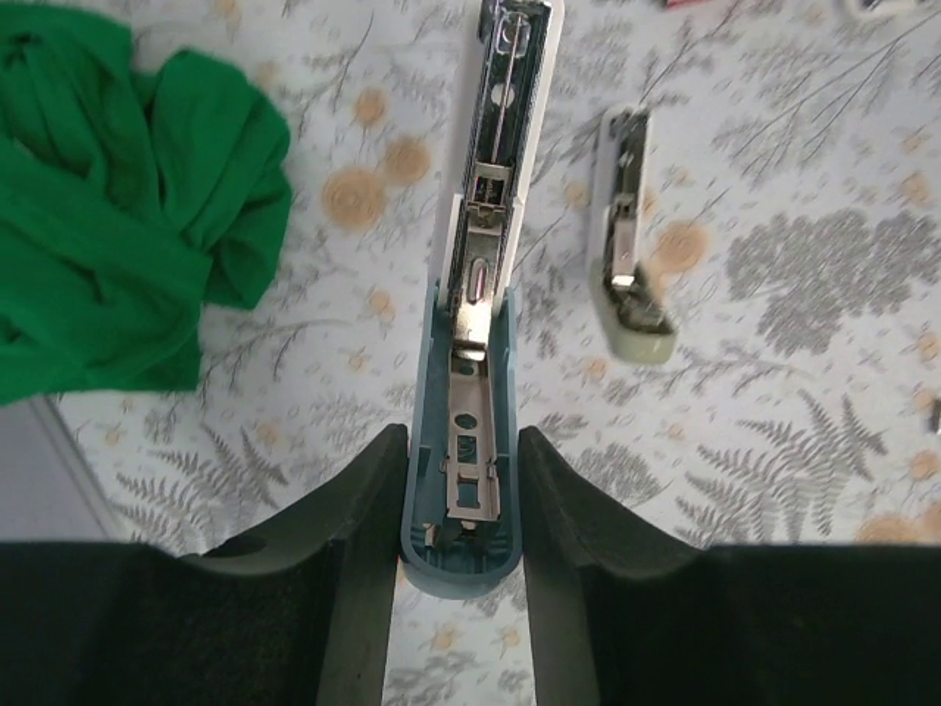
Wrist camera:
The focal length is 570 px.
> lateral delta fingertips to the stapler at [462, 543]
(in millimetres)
Estimate: 1 mm to the right.
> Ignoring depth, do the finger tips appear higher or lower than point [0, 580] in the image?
In the image, the finger tips appear higher than point [0, 580].
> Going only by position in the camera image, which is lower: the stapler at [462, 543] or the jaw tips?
In the camera image, the stapler at [462, 543] appears lower than the jaw tips.
